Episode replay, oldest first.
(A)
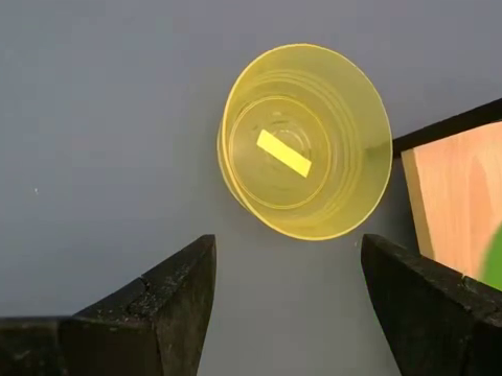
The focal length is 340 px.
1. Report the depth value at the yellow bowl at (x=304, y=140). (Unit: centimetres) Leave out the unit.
26
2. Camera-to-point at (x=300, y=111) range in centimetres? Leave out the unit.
26
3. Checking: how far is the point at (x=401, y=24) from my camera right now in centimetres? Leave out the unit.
31
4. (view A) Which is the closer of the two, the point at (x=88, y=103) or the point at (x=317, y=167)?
point at (x=88, y=103)
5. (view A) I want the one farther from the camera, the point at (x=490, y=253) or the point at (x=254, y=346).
point at (x=490, y=253)
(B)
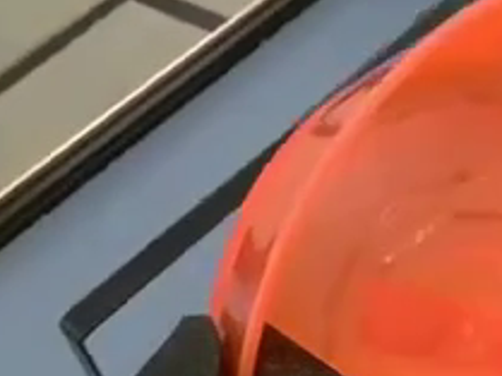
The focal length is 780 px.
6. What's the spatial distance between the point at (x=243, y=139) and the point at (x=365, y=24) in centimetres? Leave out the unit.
15
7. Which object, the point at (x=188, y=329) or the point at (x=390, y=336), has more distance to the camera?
point at (x=390, y=336)
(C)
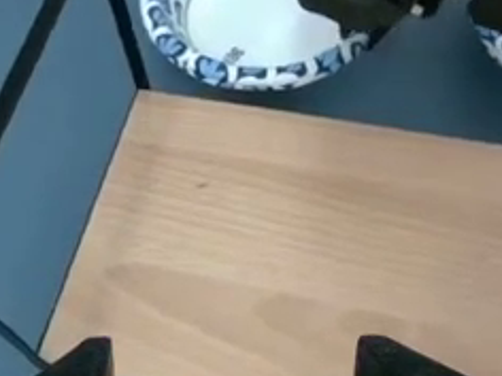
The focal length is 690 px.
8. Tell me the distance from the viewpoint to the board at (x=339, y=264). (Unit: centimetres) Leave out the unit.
42
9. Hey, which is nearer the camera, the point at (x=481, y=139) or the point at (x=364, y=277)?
point at (x=364, y=277)
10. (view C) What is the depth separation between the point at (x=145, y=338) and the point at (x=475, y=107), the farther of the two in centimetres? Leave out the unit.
12
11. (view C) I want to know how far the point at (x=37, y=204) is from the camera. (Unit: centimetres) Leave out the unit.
49
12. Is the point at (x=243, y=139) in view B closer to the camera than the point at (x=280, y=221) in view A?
Nope
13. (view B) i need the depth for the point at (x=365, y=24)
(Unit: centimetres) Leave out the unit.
61
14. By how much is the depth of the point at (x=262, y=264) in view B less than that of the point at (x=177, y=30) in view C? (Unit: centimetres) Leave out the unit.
43
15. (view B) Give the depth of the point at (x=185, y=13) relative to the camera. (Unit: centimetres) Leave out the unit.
220
